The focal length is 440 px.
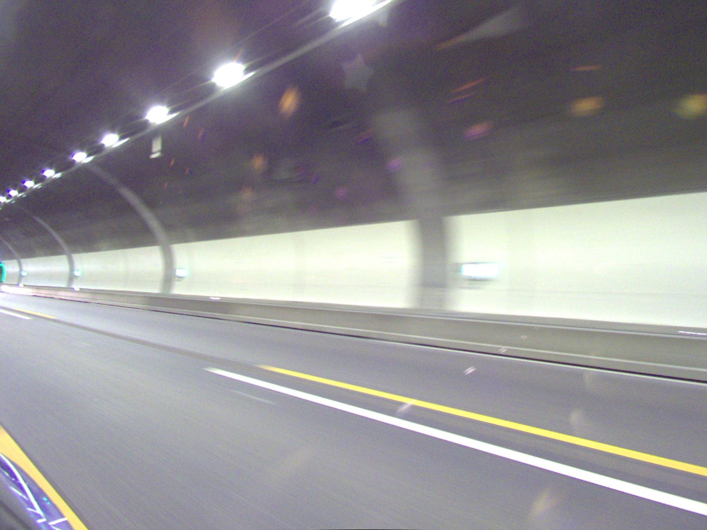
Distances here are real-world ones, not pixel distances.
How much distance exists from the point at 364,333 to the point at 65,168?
80.8 ft

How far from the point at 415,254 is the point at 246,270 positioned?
10.3m

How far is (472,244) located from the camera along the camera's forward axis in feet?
44.3

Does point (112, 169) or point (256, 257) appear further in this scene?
point (112, 169)

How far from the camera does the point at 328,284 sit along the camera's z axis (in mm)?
18029

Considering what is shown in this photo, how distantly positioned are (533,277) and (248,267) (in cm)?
1414

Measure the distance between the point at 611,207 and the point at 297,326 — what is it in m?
8.24

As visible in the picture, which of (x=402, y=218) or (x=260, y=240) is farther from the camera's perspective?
(x=260, y=240)

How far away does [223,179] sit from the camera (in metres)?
19.7

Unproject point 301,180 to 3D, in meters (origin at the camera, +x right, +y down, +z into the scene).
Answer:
(-1.95, -3.09, 16.68)

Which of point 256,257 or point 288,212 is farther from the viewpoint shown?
point 256,257

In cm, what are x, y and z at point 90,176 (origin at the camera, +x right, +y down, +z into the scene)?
(-1499, -494, 2580)

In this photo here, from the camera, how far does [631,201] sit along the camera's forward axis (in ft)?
33.8

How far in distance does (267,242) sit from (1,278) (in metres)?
65.1

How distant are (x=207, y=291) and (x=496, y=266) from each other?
55.7 feet

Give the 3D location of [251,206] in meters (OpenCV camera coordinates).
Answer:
(-4.57, -2.55, 20.00)

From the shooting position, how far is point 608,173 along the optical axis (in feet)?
34.2

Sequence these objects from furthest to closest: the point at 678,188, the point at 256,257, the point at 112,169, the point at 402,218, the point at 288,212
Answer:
the point at 112,169 → the point at 256,257 → the point at 288,212 → the point at 402,218 → the point at 678,188

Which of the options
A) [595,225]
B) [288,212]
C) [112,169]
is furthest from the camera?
[112,169]

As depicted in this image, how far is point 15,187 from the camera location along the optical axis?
32.3 m

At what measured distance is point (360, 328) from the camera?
928cm

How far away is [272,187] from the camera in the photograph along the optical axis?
18352 millimetres

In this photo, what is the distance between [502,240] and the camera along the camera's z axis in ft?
42.1
